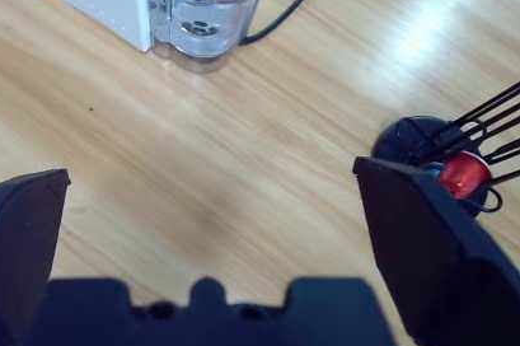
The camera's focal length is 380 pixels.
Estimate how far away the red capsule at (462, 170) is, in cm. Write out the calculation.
Actual size ≈ 2.9 cm
Opposite edges: (450, 157), (477, 188)
Size in pixels = √((477 - 450)² + (188 - 157)²) = 41 px
Depth = focal length · actual size / size in pixels = 380 · 2.9 / 41 = 26.9 cm
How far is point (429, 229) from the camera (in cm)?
8.1
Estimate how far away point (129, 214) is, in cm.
31.9
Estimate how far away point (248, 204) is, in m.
0.331
